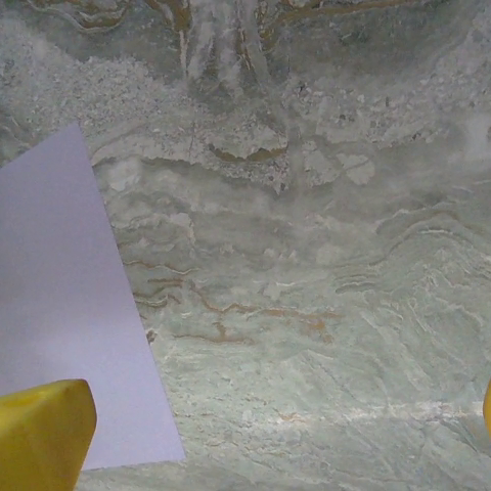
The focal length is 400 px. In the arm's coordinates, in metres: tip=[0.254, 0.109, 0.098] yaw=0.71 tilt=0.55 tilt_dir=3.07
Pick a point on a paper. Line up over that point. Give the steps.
Paper: at (46, 309)
Spot straight below the gripper: (368, 316)
Offset right in the picture: about -0.199 m
Offset up in the picture: about -0.011 m
Picture right, in the arm's axes = (cos(yaw), sin(yaw)) = (cos(0.71), sin(0.71)) = (0.758, 0.652)
Picture up, in the arm's axes = (-sin(yaw), cos(yaw)) = (-0.652, 0.758)
Move = offset right * picture right + offset up * picture up = -0.199 * (0.758, 0.652) + (-0.011) * (-0.652, 0.758) = (-0.144, -0.138) m
Goal = tip + move = (0.254, 0.109) + (-0.144, -0.138) = (0.110, -0.029) m
Length of the move = sqrt((-0.144)^2 + (-0.138)^2) = 0.199 m
Lined up already (within 0.02 m)? 0.199 >= 0.02, so no
